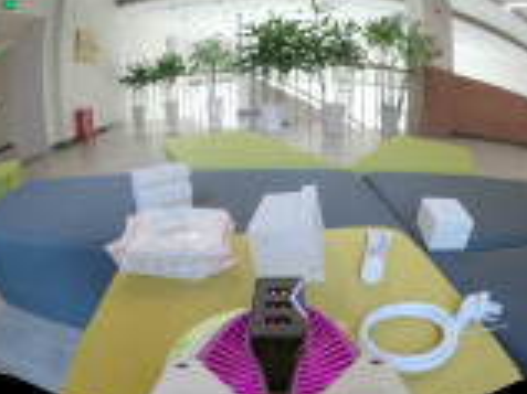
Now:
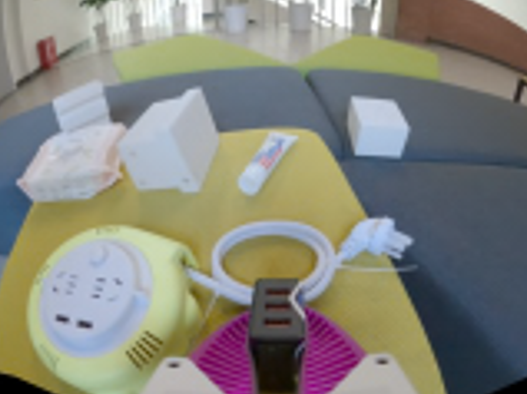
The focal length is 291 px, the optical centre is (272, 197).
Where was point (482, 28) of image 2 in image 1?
[501, 112]
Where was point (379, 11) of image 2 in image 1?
[406, 109]
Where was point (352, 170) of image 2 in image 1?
[432, 262]
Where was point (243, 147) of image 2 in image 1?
[348, 242]
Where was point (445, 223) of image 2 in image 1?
[509, 296]
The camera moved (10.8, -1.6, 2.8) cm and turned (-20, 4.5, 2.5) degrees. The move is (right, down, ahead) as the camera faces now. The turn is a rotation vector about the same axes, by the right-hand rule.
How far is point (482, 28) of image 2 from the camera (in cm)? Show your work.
Same point in image 1: (501, 112)
Lens distortion: too large to triangulate
Depth by eye ≈ 353.3 cm
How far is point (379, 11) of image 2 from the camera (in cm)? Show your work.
Same point in image 1: (406, 109)
Lens distortion: too large to triangulate
Depth by eye ≈ 366.5 cm
